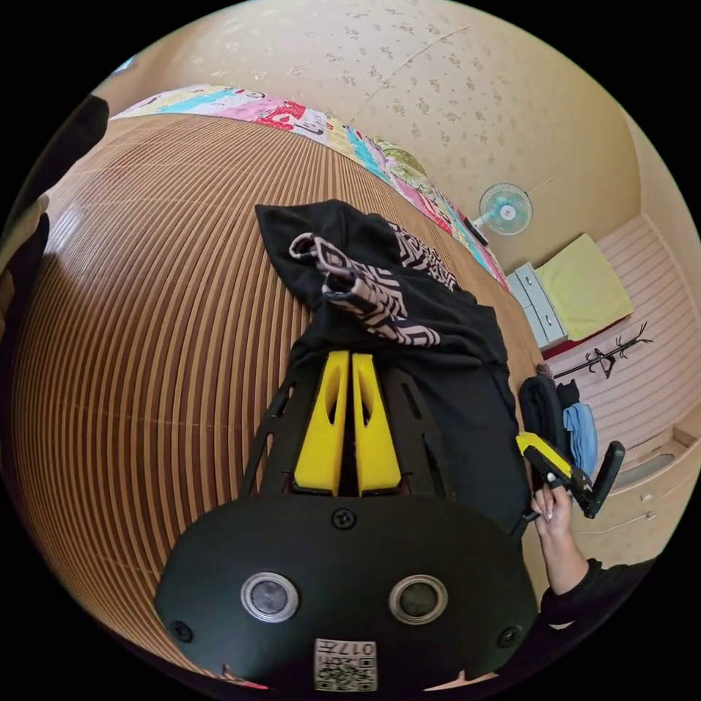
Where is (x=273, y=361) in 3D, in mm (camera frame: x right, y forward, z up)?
(-49, 126, -7)

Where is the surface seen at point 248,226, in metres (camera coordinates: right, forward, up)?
(-0.093, 0.158, 0.114)

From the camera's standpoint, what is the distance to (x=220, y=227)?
141 mm

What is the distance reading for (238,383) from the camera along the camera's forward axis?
0.357 feet

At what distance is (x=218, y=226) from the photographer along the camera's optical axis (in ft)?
0.458

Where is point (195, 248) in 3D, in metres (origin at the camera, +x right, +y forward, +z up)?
(-0.120, 0.122, 0.080)

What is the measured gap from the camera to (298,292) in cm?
15.3

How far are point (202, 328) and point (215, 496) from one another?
0.096m

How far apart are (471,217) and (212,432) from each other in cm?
202.7

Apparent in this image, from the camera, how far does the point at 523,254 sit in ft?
5.396

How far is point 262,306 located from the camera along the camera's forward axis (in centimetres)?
13.7

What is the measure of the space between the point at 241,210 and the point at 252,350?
0.153 meters

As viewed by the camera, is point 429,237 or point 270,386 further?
point 429,237

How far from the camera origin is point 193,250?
4.75 inches

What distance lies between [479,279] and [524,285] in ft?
6.197

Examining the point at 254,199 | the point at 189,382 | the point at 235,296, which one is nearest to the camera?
the point at 189,382

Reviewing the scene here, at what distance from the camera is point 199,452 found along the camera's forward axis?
0.082m

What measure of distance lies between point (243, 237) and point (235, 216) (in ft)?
0.111

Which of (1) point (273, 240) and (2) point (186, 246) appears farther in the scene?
(1) point (273, 240)

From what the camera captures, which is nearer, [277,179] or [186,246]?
[186,246]

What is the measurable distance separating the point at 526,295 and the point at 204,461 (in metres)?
2.564

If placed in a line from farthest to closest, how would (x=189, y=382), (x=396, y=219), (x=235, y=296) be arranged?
(x=396, y=219)
(x=235, y=296)
(x=189, y=382)

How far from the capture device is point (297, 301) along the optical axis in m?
0.155
